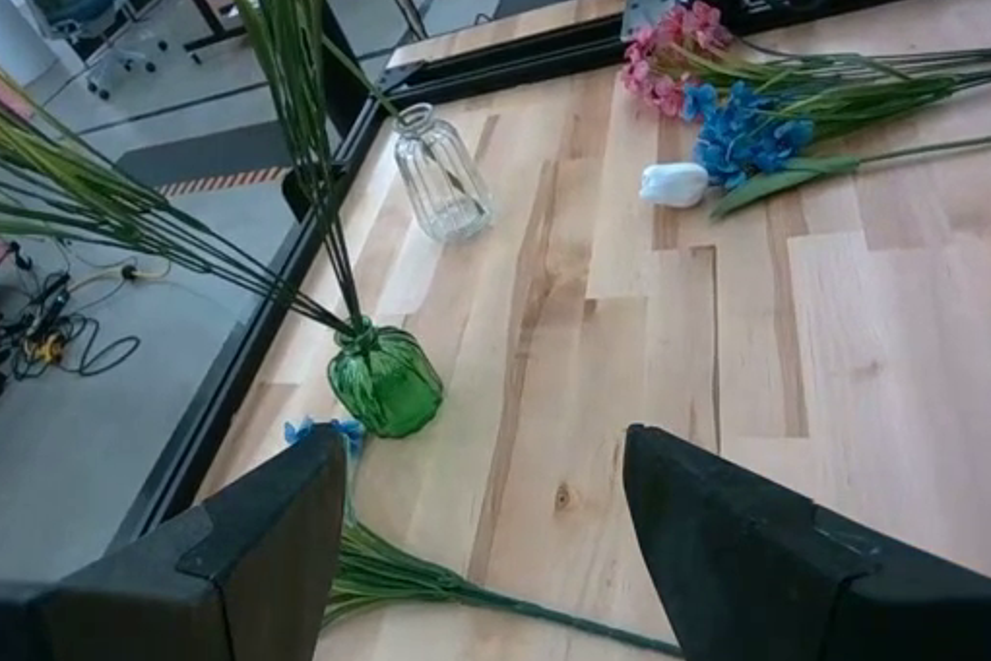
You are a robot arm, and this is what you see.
Which horizontal direction in the image must a gripper holding the white bud go to deliver it to the green vase, left or right?
Answer:
left
If the white bud is struck on the side facing toward the green vase, which way does it get knocked from the camera's view, left or right?
Answer:
right
